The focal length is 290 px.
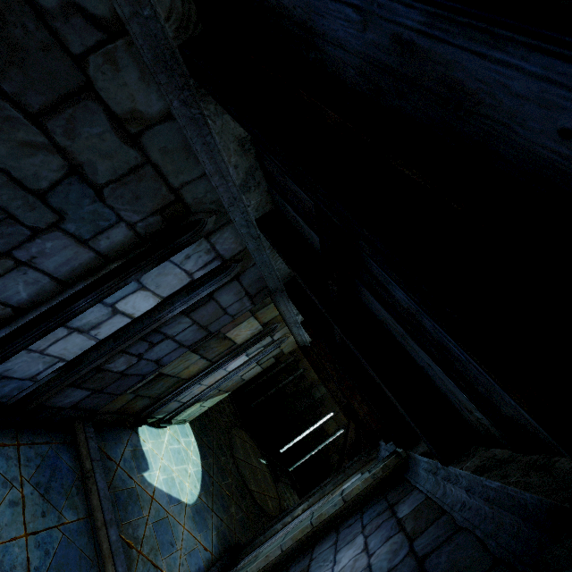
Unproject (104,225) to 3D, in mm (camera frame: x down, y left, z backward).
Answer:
(-548, 1651, -2596)

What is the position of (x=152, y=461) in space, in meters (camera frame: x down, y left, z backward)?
(3.59, 2.73, -5.84)

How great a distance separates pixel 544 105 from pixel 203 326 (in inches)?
183

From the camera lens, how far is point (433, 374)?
2096mm

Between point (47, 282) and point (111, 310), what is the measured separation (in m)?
0.77

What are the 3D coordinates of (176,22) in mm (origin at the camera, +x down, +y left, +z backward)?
(-1620, 674, -1761)

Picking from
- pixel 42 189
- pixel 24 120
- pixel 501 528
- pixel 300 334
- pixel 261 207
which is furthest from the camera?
pixel 300 334

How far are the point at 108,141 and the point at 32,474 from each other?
14.0 ft

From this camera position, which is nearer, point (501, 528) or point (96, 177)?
point (501, 528)

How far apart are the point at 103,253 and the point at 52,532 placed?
354cm

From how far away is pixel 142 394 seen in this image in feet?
17.5

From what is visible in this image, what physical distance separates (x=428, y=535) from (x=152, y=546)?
5.01 meters

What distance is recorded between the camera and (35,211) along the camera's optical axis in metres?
2.21

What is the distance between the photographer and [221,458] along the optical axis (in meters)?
8.70

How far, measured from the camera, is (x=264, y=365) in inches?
312

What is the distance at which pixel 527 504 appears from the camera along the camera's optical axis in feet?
3.70

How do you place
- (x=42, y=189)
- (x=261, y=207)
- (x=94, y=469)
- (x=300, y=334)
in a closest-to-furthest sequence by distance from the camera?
1. (x=42, y=189)
2. (x=261, y=207)
3. (x=94, y=469)
4. (x=300, y=334)

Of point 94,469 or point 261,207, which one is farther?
point 94,469

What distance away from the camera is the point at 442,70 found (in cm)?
76

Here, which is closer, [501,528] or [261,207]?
[501,528]

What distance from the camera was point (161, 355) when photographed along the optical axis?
4.66m

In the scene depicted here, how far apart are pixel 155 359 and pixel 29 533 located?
2279mm

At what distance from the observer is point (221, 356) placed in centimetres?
598
